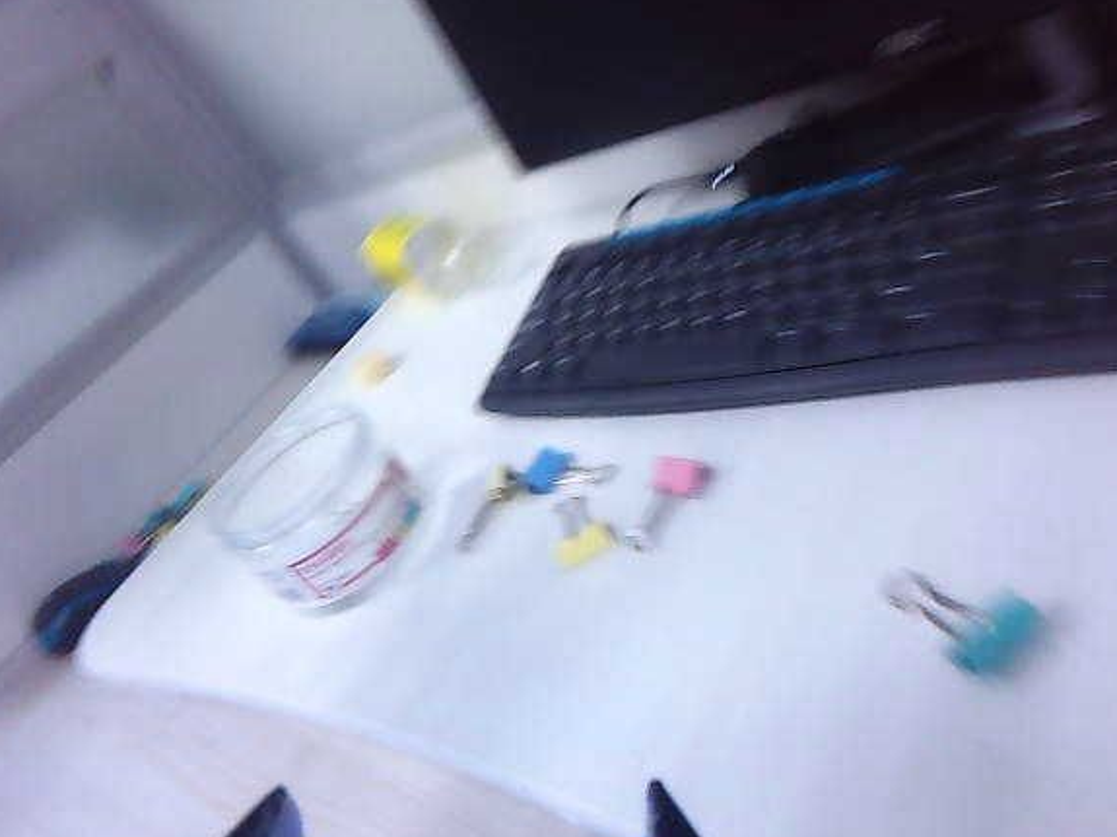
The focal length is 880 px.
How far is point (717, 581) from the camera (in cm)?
34.9
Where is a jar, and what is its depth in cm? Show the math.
Pixel: (317, 511)
Endpoints: (259, 572), (381, 449)
Span in pixels = √((381 - 259)² + (572 - 449)²) = 173 px
Real span ≈ 8.7 cm
Depth = focal length · real span / span in pixels = 880 · 8.7 / 173 = 44.3 cm
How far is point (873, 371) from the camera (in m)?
0.367
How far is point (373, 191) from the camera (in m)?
0.835
